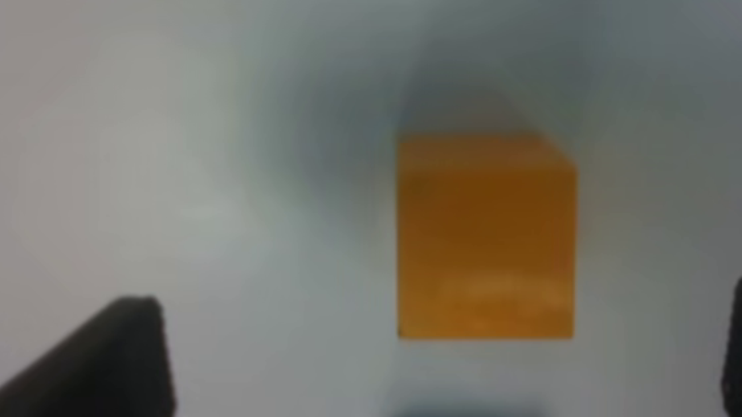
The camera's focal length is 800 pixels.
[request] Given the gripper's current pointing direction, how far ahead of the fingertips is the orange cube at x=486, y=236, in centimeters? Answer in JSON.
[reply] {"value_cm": 6}
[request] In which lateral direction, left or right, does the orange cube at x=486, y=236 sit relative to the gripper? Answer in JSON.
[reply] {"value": "right"}
